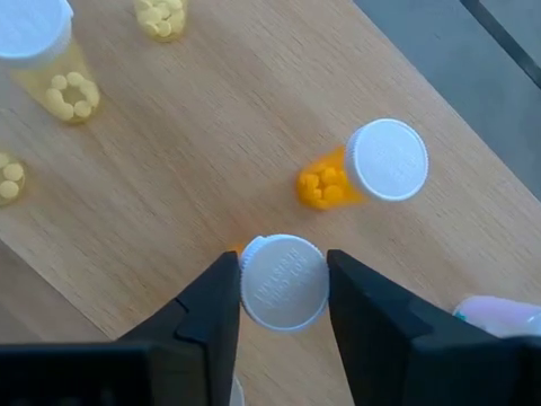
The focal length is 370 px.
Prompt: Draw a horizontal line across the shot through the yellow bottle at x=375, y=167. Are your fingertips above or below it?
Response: below

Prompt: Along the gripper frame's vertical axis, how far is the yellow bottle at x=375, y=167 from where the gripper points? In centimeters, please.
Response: 2.7 up

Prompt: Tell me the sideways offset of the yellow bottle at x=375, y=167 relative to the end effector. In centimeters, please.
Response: 2.7 to the right

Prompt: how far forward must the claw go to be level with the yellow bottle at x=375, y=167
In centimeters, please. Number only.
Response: 1.3

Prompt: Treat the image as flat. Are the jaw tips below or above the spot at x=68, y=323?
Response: above

